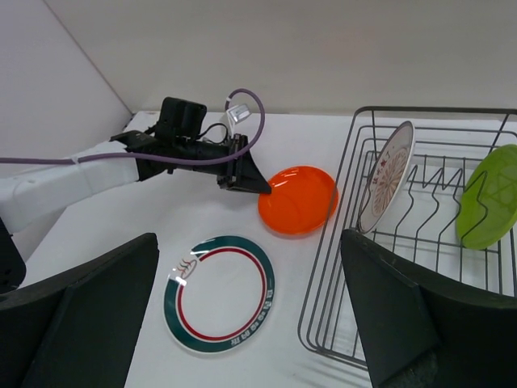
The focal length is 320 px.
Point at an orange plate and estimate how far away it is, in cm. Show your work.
Location: (295, 209)
Edges: (271, 192), (328, 208)
Size in pixels = sqrt((328 - 271)**2 + (208 - 192)**2) = 59 px
True size ~ 11.5 cm
Distance from the camera = focal length * true size / size in pixels = 320 * 11.5 / 59 = 62.4 cm
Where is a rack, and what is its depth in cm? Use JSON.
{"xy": [455, 137], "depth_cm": 59.2}
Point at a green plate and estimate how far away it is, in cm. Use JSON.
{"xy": [487, 216], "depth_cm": 41.7}
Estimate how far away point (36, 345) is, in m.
0.069
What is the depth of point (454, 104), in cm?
60.1
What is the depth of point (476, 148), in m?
0.567
